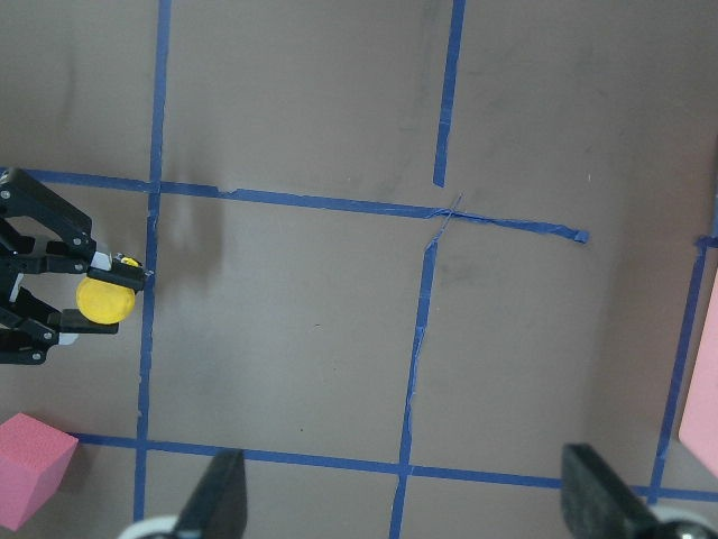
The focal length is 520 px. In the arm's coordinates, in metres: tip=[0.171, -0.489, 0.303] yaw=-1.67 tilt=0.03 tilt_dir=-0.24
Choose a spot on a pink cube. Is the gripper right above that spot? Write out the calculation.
Pink cube: pixel (36, 451)
Spot straight below the gripper: (376, 311)
Offset right in the picture ≈ -0.291 m
Offset up in the picture ≈ -0.110 m
Picture right, in the arm's axes = (cos(yaw), sin(yaw)) = (cos(-1.67), sin(-1.67)) = (-0.099, -0.995)
Picture up, in the arm's axes = (-sin(yaw), cos(yaw)) = (0.995, -0.099)
Move = offset right × picture right + offset up × picture up = -0.291 × (-0.099, -0.995) + (-0.110) × (0.995, -0.099) = (-0.081, 0.300) m
Goal = tip + move = (0.171, -0.489) + (-0.081, 0.300) = (0.090, -0.189) m
Distance to move = √((-0.081)² + 0.300²) = 0.311 m
Lined up (within 0.02 m)? 0.311 ≥ 0.02, so no
